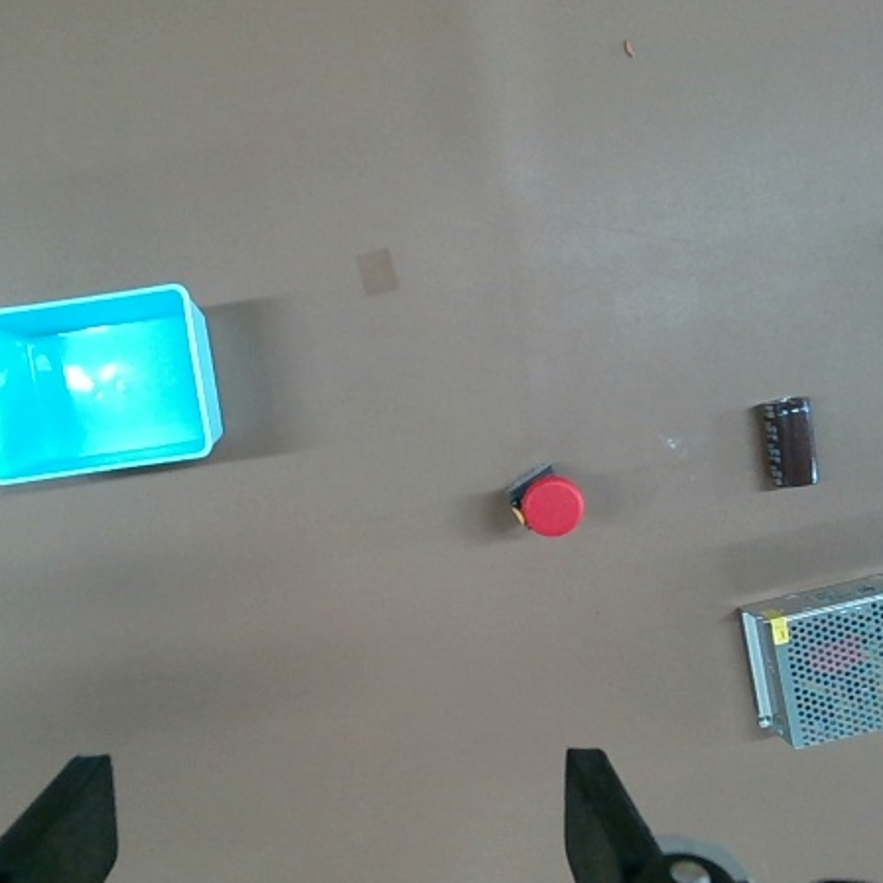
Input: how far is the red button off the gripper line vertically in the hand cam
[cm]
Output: up by 2.2 cm
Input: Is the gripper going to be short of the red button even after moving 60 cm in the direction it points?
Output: no
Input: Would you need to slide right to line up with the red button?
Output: yes
